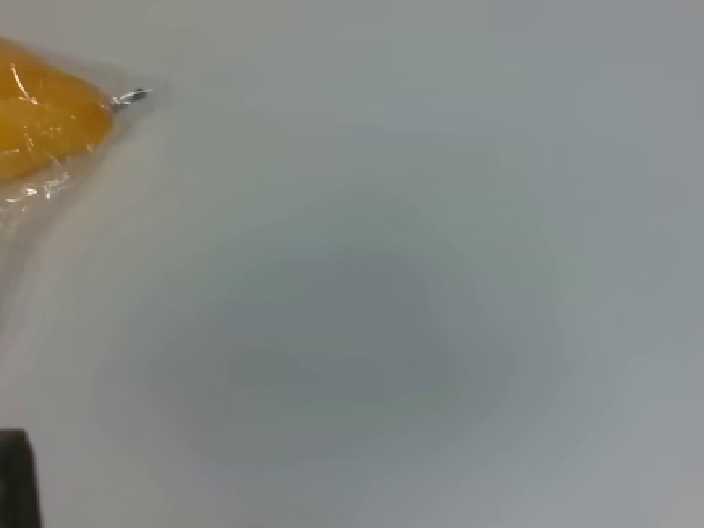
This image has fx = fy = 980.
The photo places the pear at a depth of 0.47m.
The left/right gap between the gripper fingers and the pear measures 0.17m to the left.
